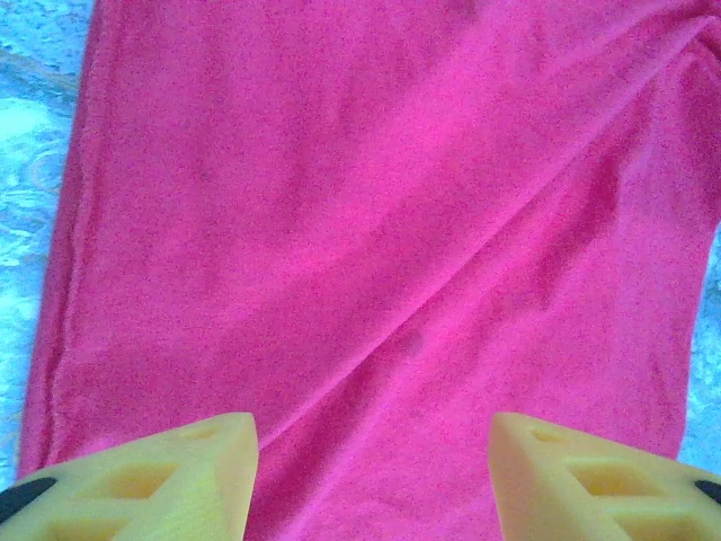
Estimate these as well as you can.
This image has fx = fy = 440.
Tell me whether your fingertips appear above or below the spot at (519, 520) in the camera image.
Above
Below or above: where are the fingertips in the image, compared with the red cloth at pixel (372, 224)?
Below
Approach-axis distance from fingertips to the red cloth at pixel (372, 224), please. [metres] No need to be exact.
About 0.12 m
